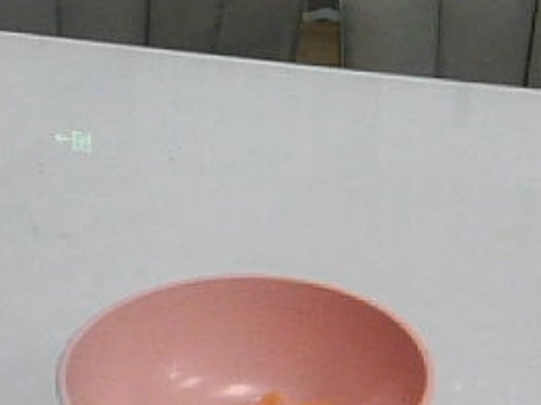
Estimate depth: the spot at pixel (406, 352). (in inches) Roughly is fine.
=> Maybe 16 in.
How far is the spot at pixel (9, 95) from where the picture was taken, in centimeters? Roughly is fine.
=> Estimated at 84 cm.
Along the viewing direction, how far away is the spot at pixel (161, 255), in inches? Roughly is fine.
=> Somewhere near 23 in.
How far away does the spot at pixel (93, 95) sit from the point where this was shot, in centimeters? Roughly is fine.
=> Roughly 85 cm.
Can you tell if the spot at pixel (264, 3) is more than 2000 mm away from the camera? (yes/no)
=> no
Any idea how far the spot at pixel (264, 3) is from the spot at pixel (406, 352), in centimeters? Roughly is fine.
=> Straight line: 96 cm.
